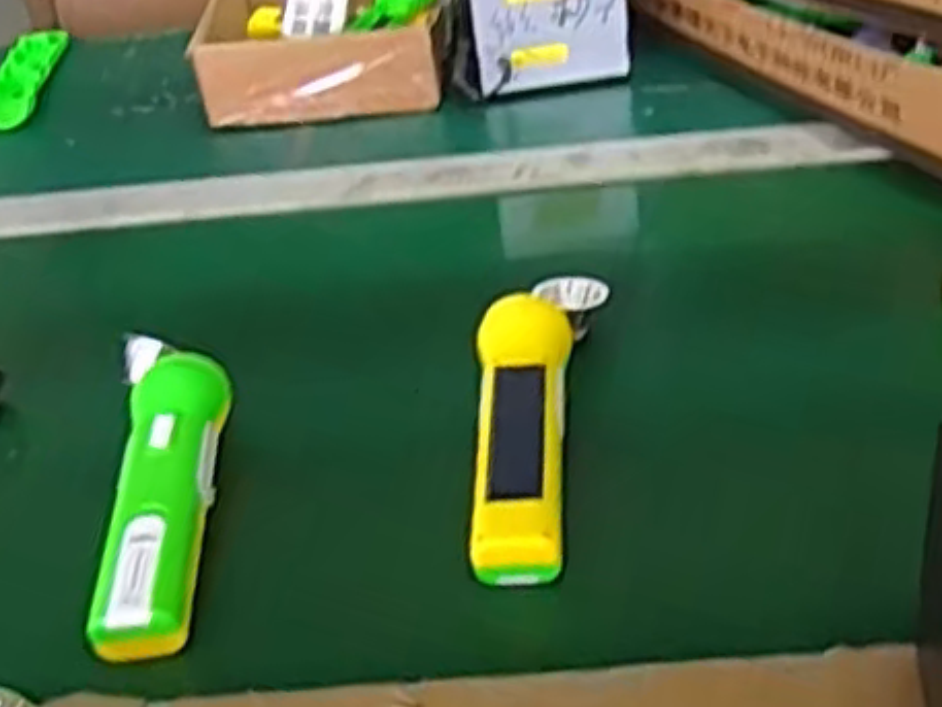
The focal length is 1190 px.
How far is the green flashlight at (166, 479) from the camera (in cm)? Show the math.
Edges: (182, 349), (136, 662)
Physical size ~ 16.2 cm
Size in the image = sqrt((182 - 136)**2 + (662 - 349)**2) = 316 px
Depth = focal length * physical size / size in the image = 1190 * 16.2 / 316 = 61.0 cm
